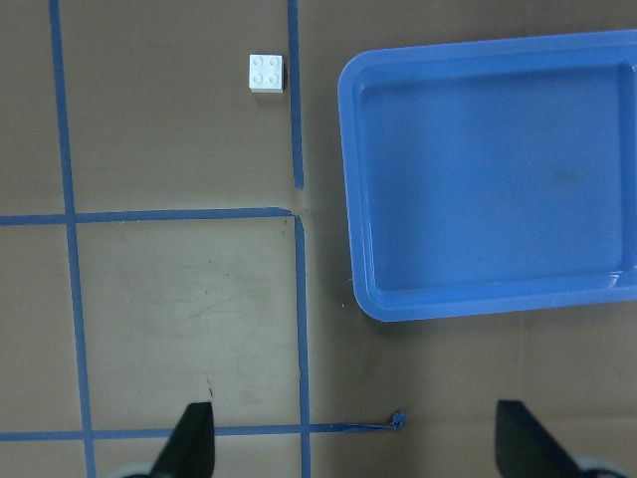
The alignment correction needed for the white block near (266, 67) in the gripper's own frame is 69 millimetres left and 193 millimetres up.
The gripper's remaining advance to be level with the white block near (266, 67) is 316 millimetres.
